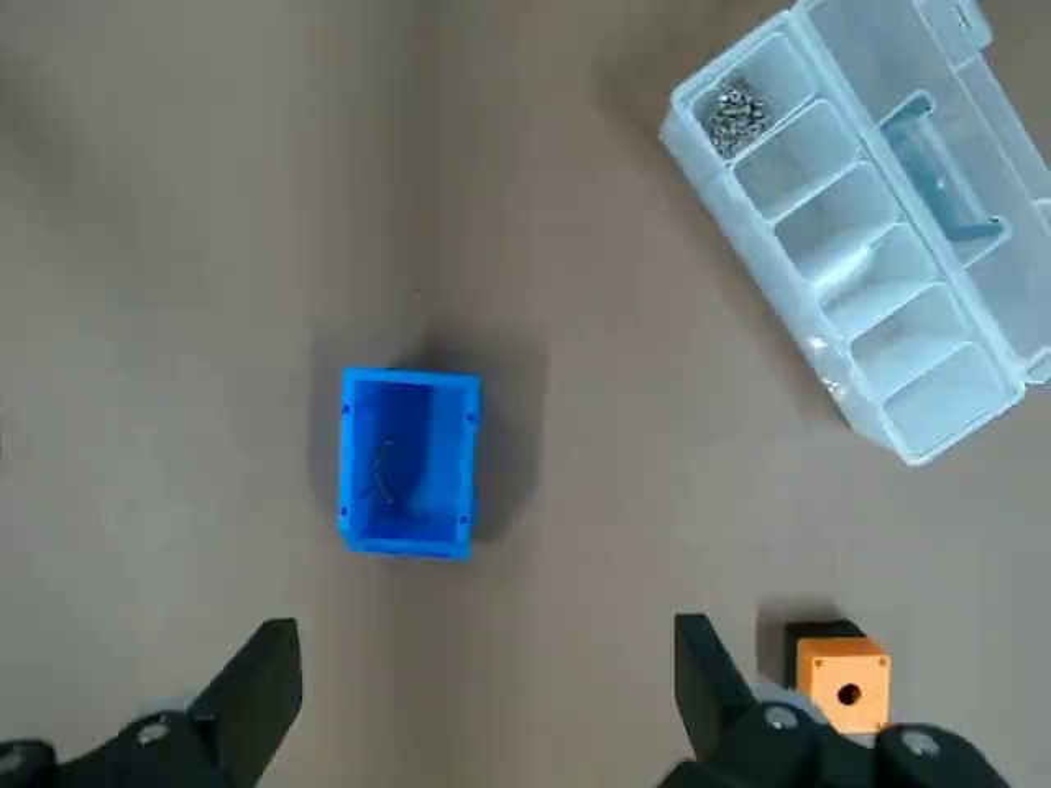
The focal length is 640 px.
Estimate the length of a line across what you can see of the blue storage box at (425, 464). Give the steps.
Real size ≈ 11.2 cm
Endpoints: (340, 459), (472, 467)
Size in the image = √((472 - 340)² + (467 - 459)²) = 132 px
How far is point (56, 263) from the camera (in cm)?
59.3
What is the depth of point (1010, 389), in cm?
50.1
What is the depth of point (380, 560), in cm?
62.8
